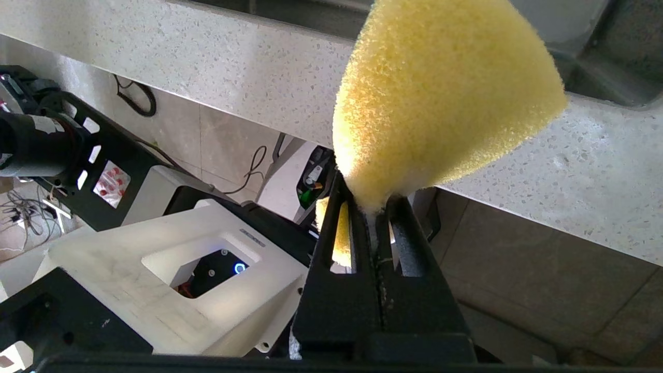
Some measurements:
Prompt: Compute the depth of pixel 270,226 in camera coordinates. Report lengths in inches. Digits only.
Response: 20.2

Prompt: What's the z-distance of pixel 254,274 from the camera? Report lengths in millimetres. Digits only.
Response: 365

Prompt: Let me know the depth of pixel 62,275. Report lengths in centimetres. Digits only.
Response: 22.7

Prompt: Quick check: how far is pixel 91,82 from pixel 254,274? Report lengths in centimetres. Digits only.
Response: 188.4

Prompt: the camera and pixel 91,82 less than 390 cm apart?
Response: yep

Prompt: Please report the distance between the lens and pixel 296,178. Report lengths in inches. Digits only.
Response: 45.3

